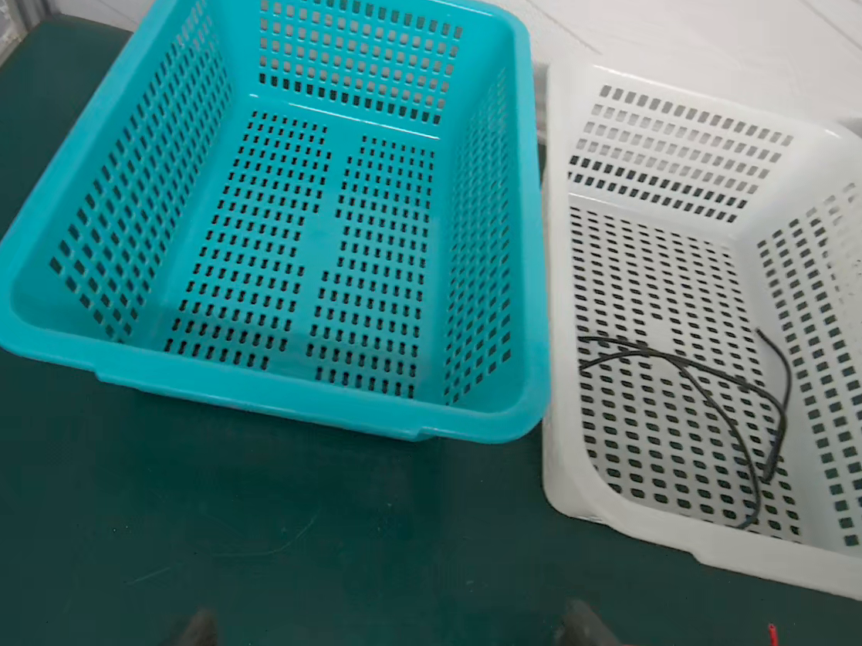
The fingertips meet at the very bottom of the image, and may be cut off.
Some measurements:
[request] Would a move to the left bring the gripper in line with the teal basket @ (x=271, y=242)?
[reply] yes
